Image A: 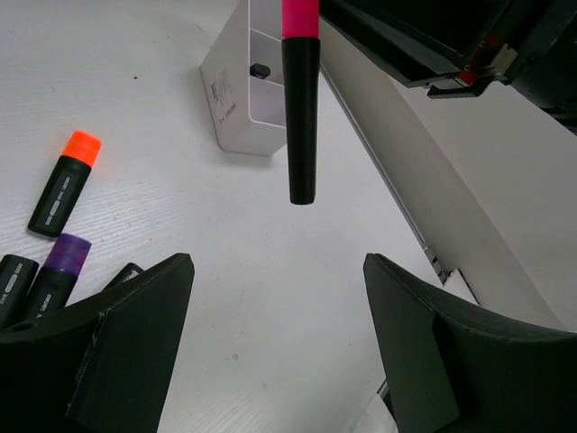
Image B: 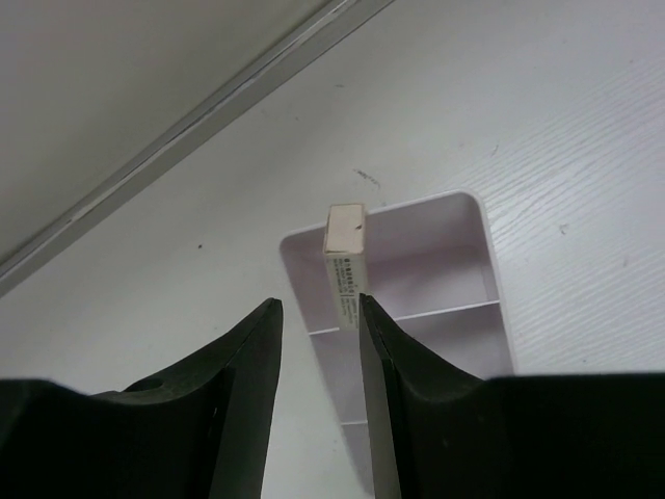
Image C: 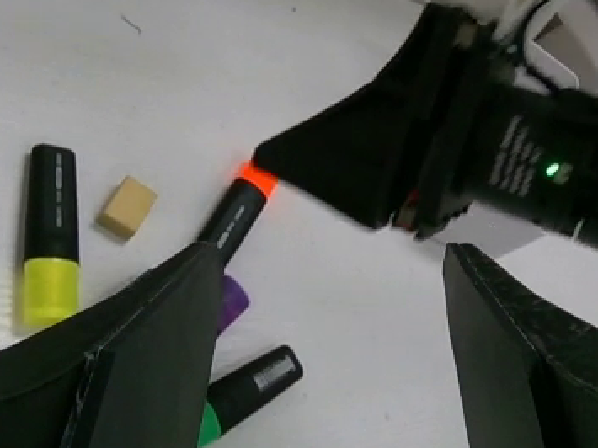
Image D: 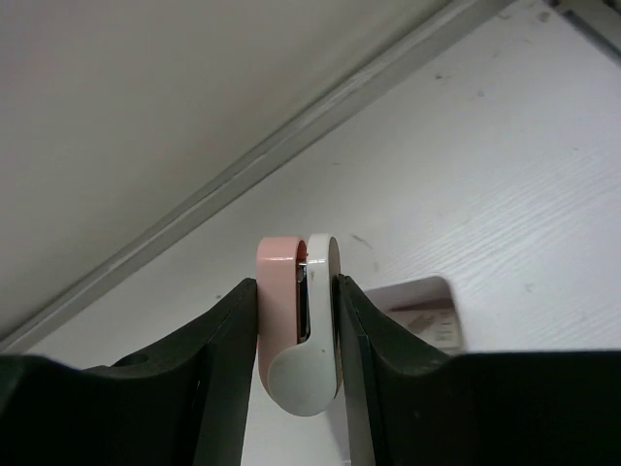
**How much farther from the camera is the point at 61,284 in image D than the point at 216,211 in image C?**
8.1 centimetres.

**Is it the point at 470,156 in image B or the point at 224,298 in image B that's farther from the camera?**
The point at 224,298 in image B.

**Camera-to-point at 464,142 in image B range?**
30.6 centimetres.

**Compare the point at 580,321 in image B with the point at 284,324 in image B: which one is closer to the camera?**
The point at 580,321 in image B.

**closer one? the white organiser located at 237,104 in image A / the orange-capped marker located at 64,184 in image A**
The orange-capped marker.

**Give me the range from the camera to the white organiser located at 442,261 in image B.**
29.4 centimetres.

